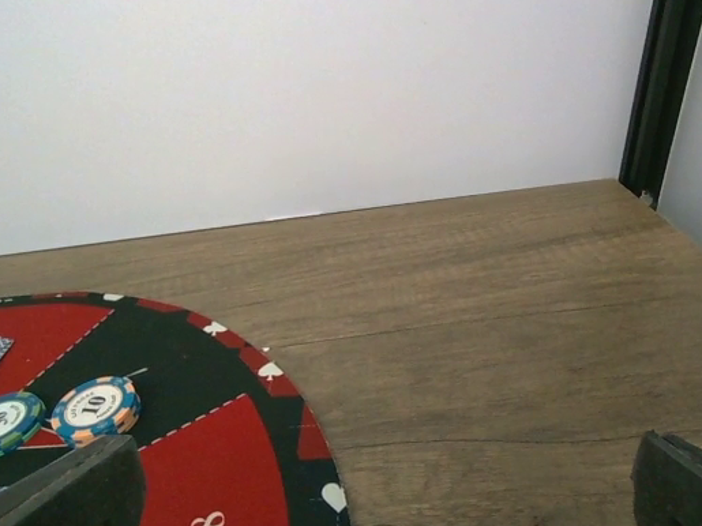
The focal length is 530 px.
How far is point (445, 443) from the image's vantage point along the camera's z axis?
24.7 cm

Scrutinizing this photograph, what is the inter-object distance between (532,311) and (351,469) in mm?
152

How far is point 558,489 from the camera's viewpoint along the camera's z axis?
21.9 centimetres

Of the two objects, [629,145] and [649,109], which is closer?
[649,109]

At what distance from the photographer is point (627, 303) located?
318mm

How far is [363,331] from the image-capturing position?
32.3cm

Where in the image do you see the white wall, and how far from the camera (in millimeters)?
(300, 72), 428 millimeters

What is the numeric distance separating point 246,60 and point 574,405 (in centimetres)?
34.0

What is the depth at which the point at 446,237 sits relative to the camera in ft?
1.34

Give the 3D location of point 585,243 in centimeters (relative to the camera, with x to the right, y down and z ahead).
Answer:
(17.2, -1.4, 38.0)

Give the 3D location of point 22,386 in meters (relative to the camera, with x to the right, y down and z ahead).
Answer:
(-0.189, 0.071, 0.311)

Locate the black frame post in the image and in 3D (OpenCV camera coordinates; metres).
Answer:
(665, 72), at (0.261, -0.158, 0.428)

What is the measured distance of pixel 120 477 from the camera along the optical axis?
9.0 centimetres

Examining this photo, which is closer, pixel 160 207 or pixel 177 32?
pixel 177 32

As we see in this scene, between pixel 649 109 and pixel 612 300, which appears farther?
pixel 649 109

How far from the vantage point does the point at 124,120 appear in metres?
0.43

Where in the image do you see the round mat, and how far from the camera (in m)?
(218, 496), 0.234 m

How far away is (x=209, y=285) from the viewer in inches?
15.21

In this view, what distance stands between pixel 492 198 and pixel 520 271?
11.7 cm

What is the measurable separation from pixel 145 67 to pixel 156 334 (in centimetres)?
21.1
